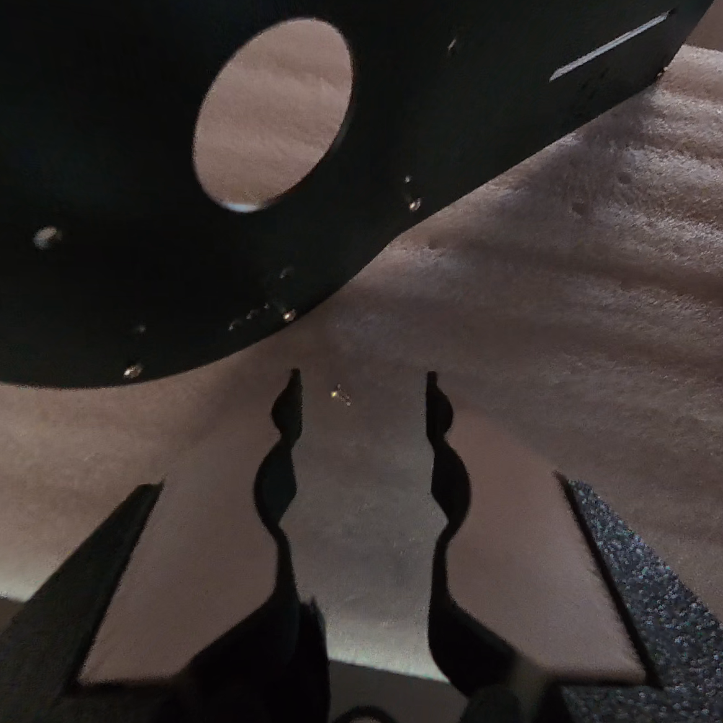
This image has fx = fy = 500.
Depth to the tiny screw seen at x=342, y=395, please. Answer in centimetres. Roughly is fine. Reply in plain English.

The distance between the lens and the tiny screw seen at x=342, y=395 is 17 cm.

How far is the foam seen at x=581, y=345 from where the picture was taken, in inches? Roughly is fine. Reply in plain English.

The range from the camera to the foam seen at x=581, y=345 is 7 in.

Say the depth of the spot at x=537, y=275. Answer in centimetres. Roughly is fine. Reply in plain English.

In this image, the depth of the spot at x=537, y=275 is roughly 19 cm.

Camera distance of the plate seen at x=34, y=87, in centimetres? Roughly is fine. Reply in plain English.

The plate seen at x=34, y=87 sits 7 cm from the camera.

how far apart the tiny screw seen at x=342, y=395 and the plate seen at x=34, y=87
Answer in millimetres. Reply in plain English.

The tiny screw seen at x=342, y=395 and the plate seen at x=34, y=87 sit about 115 mm from each other.

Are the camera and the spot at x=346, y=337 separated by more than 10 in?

no

